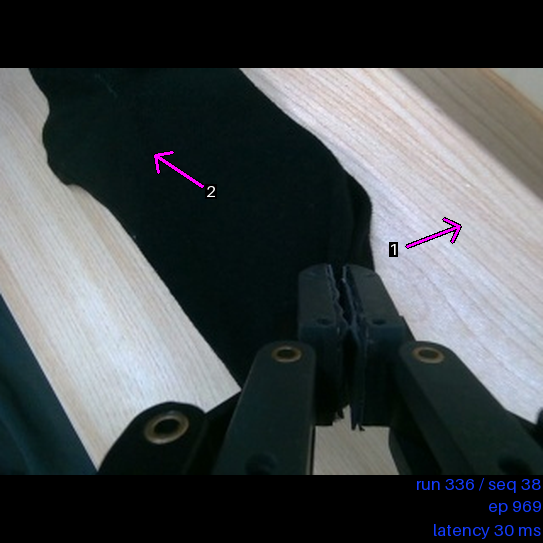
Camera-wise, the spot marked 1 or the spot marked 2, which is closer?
the spot marked 1
